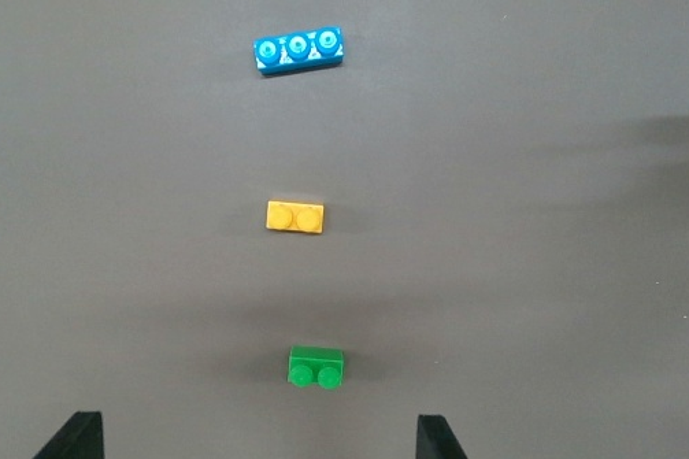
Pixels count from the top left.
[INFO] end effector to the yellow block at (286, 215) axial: 43.3 cm.
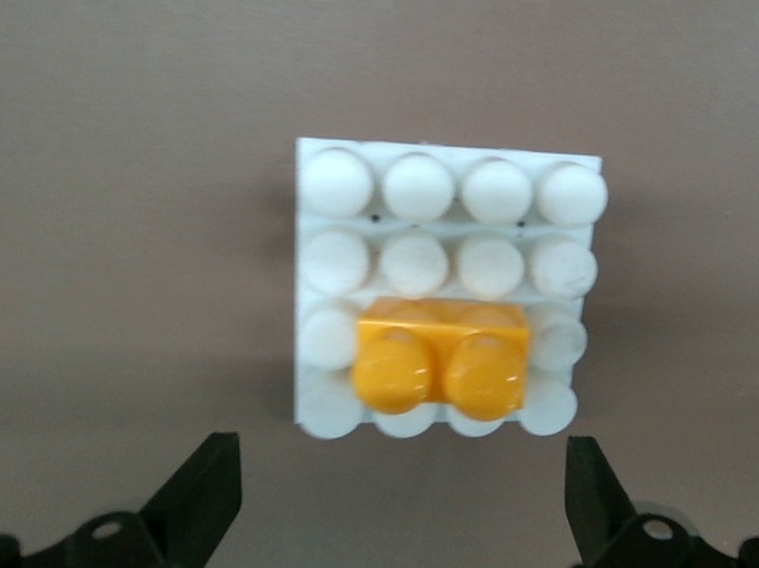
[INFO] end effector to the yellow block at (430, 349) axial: 3.7 cm.
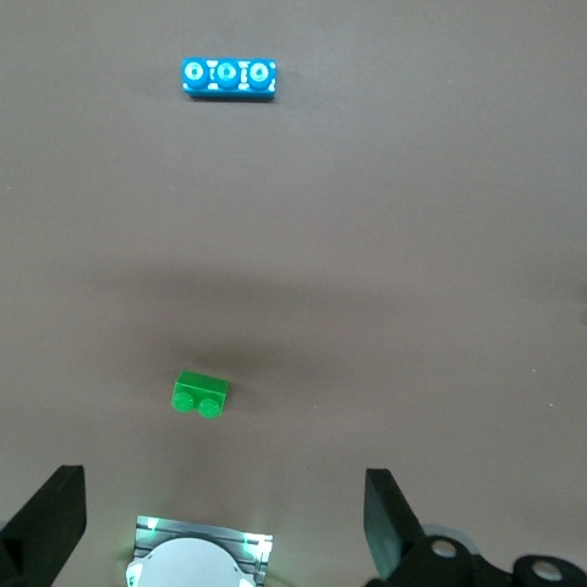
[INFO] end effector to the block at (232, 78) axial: 33.1 cm.
